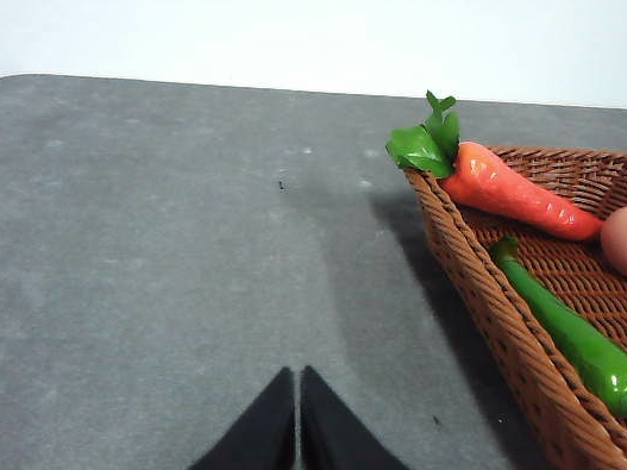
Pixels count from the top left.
<question>How far away from the viewer does pixel 43,459 sit? A rough figure will do.</question>
<answer>23cm</answer>
<question>What's the depth to pixel 501,293? A rough figure will do.</question>
<answer>26cm</answer>
<question>How far into the scene is pixel 419,394, counting from the camera? A rough figure will do.</question>
<answer>29cm</answer>
<question>Taking depth into account, what's the distance between pixel 615,63 and pixel 419,394? A rough figure will do.</question>
<answer>64cm</answer>
